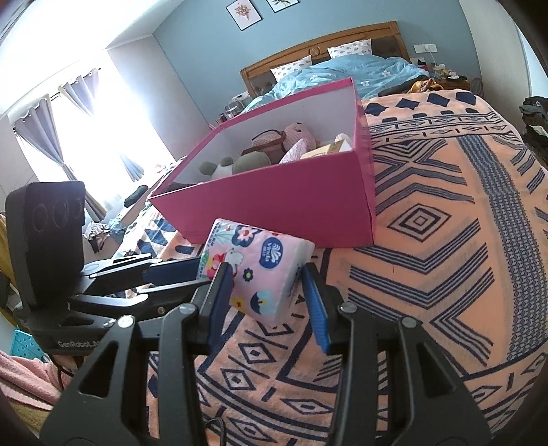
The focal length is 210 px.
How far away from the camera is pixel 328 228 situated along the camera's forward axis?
186 millimetres

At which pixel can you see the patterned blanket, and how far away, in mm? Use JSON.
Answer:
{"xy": [428, 247], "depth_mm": 149}

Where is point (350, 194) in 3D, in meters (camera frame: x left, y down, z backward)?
(-0.063, -0.016, -0.148)

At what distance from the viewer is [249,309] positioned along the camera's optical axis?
0.116 metres

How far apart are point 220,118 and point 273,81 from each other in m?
0.865

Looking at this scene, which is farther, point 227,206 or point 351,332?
point 227,206

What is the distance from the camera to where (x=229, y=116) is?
239.8 centimetres

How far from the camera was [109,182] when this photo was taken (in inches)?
78.89

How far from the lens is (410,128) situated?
0.905 feet

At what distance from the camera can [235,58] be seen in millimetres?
1974

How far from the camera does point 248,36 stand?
1.706 meters

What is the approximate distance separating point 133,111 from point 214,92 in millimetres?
1113

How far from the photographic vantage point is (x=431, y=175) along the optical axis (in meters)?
0.196

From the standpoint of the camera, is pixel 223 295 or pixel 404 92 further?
pixel 404 92

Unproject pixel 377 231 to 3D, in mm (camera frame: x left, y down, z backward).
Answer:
(-114, 16, -193)

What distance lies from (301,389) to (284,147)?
13.38 inches

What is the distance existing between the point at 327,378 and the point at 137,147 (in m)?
2.846

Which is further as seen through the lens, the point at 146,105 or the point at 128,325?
the point at 146,105
